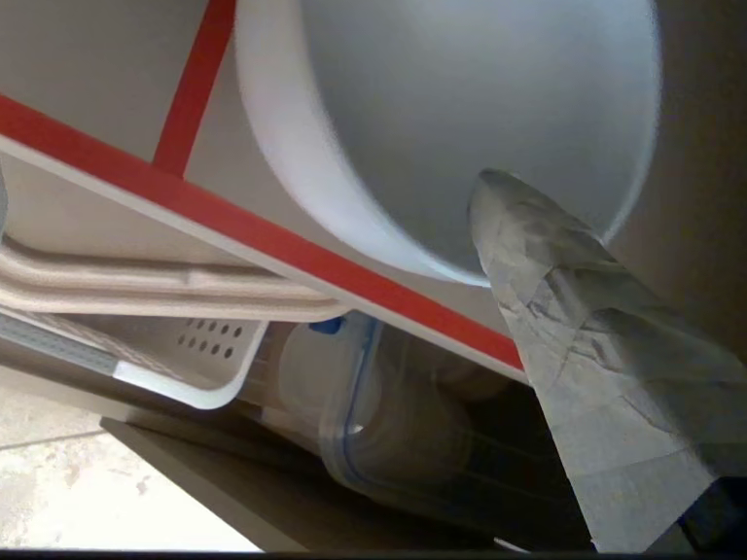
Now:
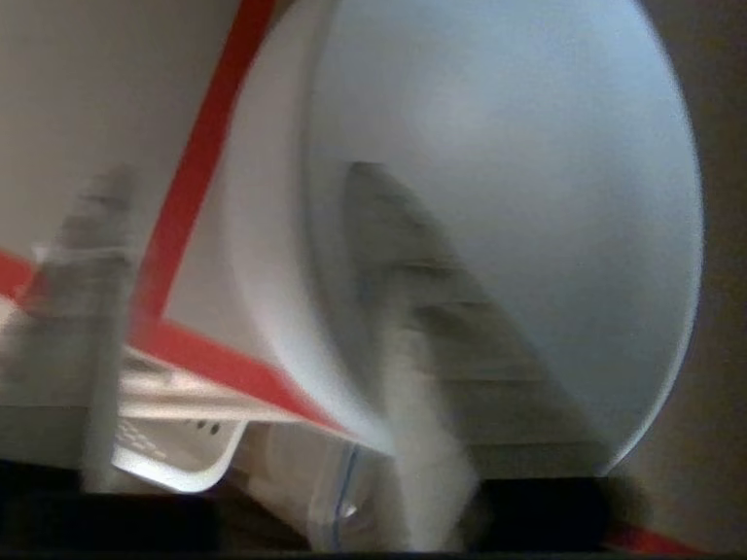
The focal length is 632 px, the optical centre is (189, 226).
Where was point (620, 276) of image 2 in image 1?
[588, 127]
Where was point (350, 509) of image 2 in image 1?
[357, 427]
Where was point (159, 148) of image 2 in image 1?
[174, 28]
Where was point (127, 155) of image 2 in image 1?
[147, 33]
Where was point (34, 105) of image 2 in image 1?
out of view
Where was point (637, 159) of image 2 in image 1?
[602, 21]
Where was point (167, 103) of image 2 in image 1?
out of view
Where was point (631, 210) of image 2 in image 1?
[598, 68]
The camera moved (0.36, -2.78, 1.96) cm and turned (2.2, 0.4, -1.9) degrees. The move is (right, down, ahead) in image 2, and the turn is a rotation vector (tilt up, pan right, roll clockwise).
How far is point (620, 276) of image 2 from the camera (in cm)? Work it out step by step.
Same point in image 1: (588, 127)
Lens distortion: small
Corrected for the turn = (588, 127) rotated by (-2.2, -0.4, 1.9) degrees = (583, 165)
Disparity in y = 165 − 276 = -111 px
Pixels from centre = 165 − 226 = -61 px
Depth = (focal length × move down − pixels from centre × move ahead) ÷ disparity = (632 × (-2.78) − (-61) × 1.96) ÷ (-111) = (-1756.96 − (-119.56)) ÷ (-111) = -1637.4 ÷ (-111) = 14.8 cm
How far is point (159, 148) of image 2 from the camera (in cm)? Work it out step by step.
Same point in image 1: (174, 28)
Lens distortion: small
Corrected for the turn = (174, 28) rotated by (-2.2, -0.4, 1.9) degrees = (176, 54)
Disparity in y = 54 − 148 = -94 px
Pixels from centre = 54 − 226 = -172 px
Depth = (focal length × move down − pixels from centre × move ahead) ÷ disparity = (632 × (-2.78) − (-172) × 1.96) ÷ (-94) = (-1756.96 − (-337.12)) ÷ (-94) = -1419.84 ÷ (-94) = 15.1 cm
